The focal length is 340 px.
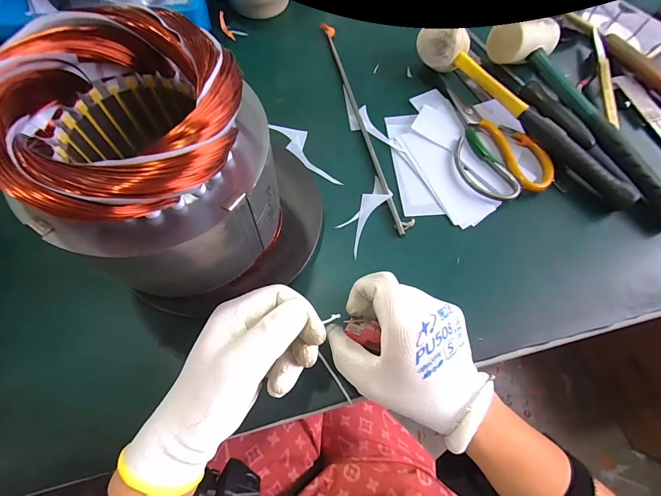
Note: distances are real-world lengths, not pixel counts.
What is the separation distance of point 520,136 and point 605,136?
0.080 m

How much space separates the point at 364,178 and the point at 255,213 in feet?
0.557

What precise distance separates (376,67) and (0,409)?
1.660 feet

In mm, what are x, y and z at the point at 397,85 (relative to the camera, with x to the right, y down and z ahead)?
(82, -200, 414)

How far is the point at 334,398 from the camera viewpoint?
0.273m

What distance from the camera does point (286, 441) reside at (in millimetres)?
388

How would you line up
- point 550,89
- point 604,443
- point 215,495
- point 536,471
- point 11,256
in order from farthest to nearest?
point 604,443 → point 550,89 → point 11,256 → point 215,495 → point 536,471

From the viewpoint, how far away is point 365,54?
1.430 ft

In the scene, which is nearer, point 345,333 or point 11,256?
point 345,333

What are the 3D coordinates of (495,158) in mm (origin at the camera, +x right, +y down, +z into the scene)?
(177, -96, 362)

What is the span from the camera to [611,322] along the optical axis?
1.003 feet

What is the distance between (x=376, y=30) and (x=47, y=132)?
41.1 centimetres

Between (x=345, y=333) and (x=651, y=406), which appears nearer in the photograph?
(x=345, y=333)

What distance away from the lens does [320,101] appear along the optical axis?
1.330 ft

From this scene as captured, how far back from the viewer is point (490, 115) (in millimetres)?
393

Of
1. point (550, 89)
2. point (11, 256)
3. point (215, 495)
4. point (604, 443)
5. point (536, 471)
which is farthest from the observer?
point (604, 443)

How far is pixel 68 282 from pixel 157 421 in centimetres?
18.1

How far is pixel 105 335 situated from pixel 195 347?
0.439 ft

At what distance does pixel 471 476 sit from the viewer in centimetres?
27.4

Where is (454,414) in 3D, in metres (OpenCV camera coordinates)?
(0.084, 0.113, 0.228)

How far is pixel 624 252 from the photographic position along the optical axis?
347 mm

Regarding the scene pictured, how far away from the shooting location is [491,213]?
344 mm
